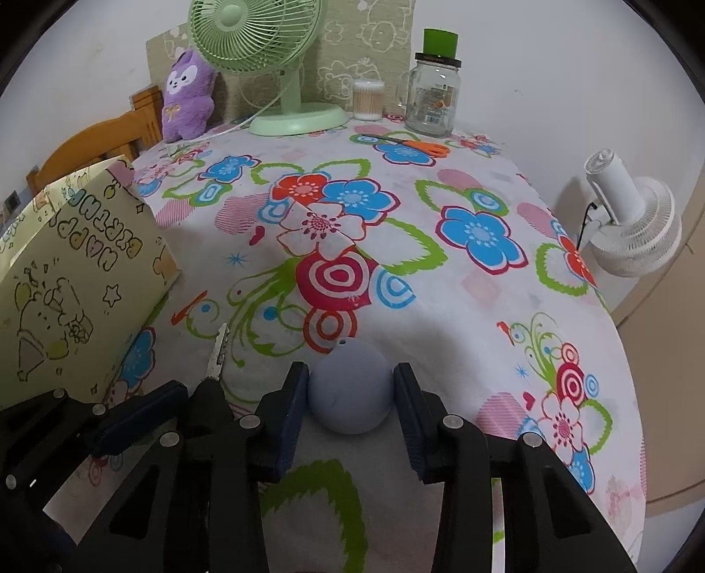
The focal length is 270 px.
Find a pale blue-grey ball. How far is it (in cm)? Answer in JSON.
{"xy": [350, 397], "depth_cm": 10.8}
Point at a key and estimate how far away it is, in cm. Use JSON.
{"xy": [217, 353], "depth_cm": 13.3}
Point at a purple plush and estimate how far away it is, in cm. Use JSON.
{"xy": [187, 97], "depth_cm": 33.7}
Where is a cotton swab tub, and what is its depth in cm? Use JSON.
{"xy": [368, 102], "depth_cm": 37.8}
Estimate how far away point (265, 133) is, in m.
0.35
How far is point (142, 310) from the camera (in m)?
0.13
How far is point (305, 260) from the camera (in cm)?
17.5
